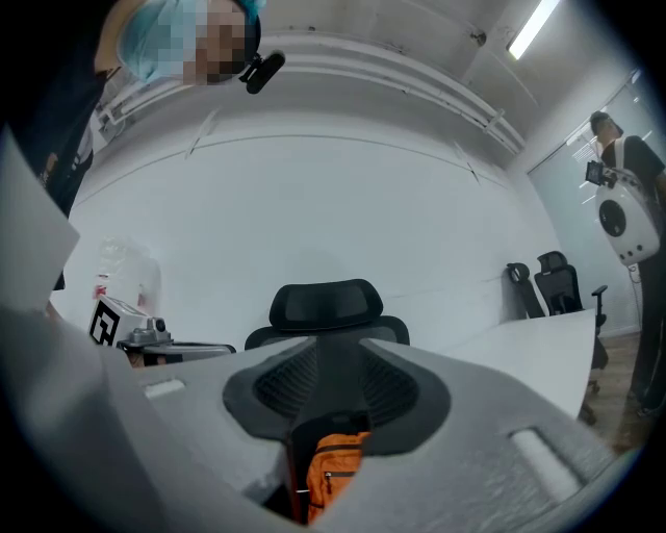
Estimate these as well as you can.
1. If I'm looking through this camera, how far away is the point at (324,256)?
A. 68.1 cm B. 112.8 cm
A
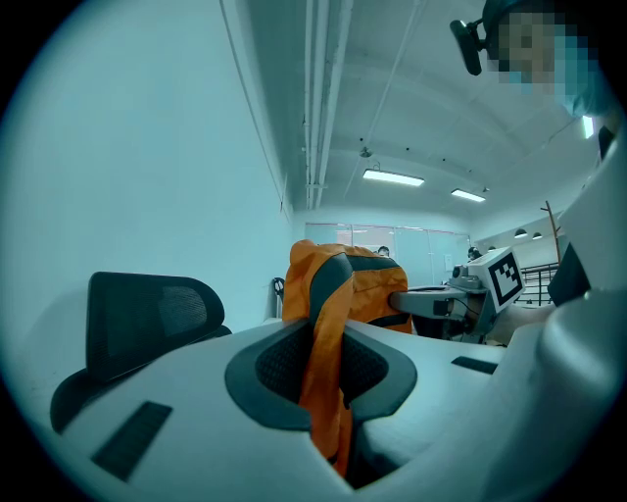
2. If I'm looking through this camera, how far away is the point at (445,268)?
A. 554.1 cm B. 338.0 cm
B
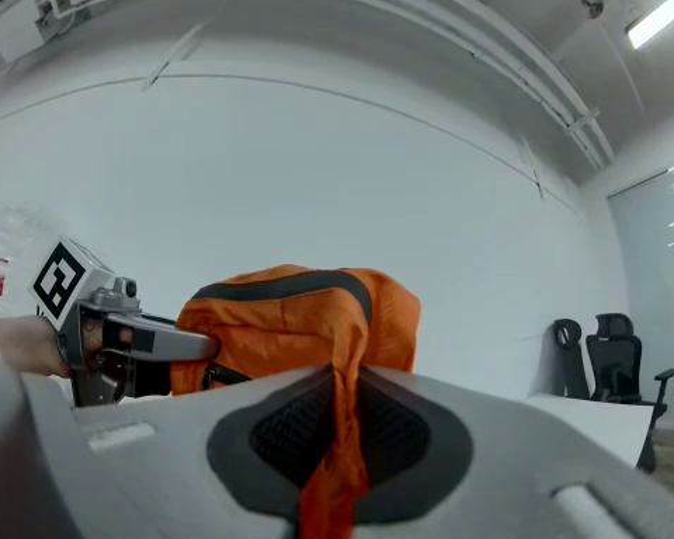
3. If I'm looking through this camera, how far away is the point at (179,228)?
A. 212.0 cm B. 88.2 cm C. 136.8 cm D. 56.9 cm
D
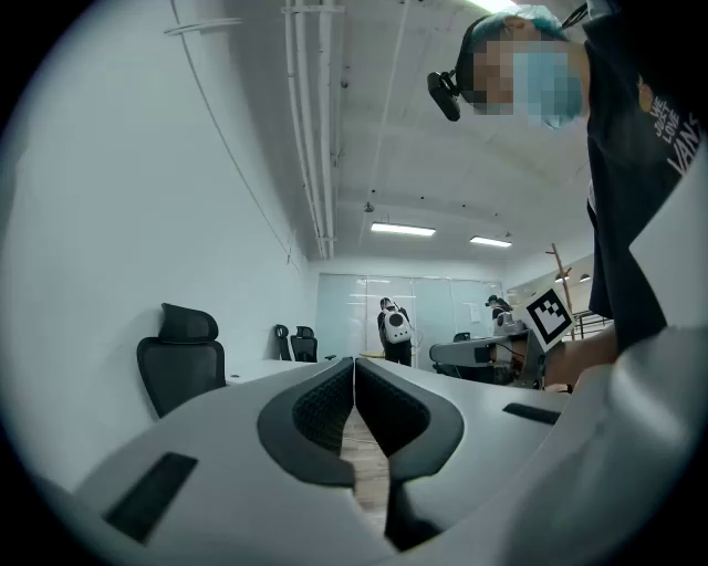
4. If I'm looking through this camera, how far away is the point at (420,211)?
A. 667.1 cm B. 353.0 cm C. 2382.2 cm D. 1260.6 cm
B
